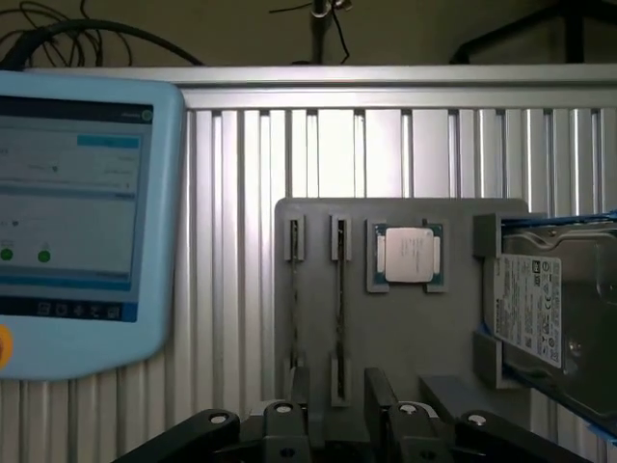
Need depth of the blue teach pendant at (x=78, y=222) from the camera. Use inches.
About 11.2 inches

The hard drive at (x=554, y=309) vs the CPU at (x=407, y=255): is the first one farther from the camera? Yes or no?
No

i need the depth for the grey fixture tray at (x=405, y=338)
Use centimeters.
About 30.6 centimeters

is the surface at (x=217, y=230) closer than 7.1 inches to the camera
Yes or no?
No

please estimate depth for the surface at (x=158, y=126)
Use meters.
About 0.285 meters

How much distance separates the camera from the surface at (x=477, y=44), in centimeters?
About 113.0 centimeters

